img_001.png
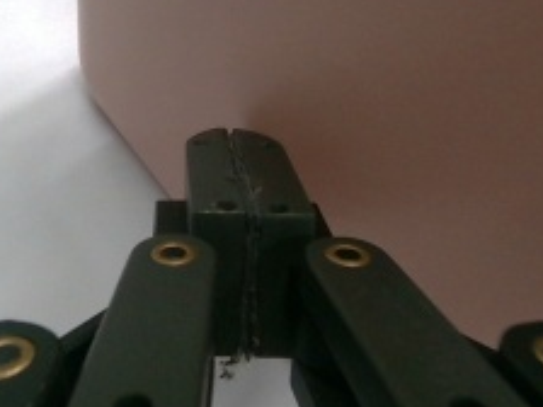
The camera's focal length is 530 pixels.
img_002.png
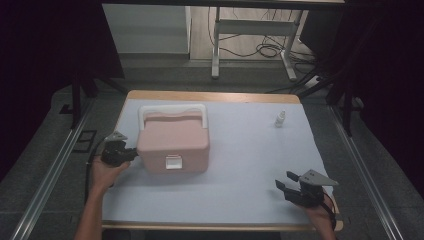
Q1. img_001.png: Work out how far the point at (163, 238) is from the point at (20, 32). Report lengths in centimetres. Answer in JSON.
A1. {"estimate_cm": 13.0}

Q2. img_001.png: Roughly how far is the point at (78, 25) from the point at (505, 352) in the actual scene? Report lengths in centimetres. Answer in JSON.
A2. {"estimate_cm": 15.4}

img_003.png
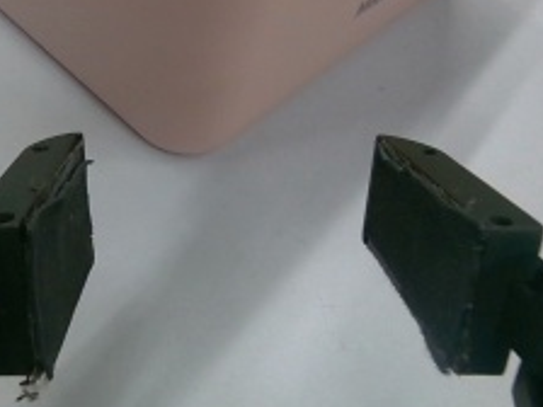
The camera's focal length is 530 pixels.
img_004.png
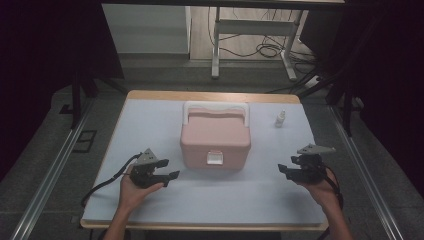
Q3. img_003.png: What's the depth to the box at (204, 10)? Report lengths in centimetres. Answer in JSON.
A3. {"estimate_cm": 12.3}

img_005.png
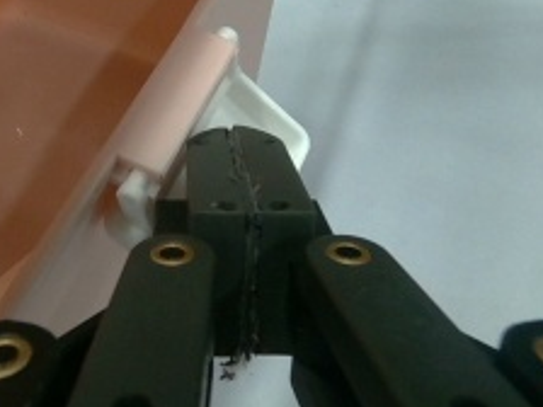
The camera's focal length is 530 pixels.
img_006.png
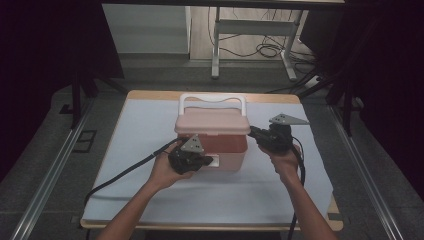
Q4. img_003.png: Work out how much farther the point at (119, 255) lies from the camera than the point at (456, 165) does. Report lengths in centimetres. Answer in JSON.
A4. {"estimate_cm": 5.1}

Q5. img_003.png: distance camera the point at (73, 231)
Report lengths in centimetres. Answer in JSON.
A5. {"estimate_cm": 9.3}

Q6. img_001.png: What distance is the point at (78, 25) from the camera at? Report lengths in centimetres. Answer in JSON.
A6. {"estimate_cm": 16.4}

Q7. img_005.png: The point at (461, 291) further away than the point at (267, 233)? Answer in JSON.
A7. {"estimate": true}

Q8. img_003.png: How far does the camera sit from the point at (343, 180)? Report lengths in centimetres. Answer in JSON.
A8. {"estimate_cm": 18.7}

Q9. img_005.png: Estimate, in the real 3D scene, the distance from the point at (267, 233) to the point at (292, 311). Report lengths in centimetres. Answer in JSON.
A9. {"estimate_cm": 1.3}

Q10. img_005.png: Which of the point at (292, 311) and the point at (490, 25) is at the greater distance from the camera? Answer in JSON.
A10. {"estimate": "point at (490, 25)"}

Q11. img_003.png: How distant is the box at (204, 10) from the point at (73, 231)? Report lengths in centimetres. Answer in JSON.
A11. {"estimate_cm": 6.3}

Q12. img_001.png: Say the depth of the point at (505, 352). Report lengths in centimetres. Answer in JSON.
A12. {"estimate_cm": 6.6}

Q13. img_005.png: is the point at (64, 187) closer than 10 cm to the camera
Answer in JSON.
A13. {"estimate": false}

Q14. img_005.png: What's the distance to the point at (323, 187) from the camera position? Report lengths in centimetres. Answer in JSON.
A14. {"estimate_cm": 23.4}

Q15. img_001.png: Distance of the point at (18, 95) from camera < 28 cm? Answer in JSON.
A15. {"estimate": true}

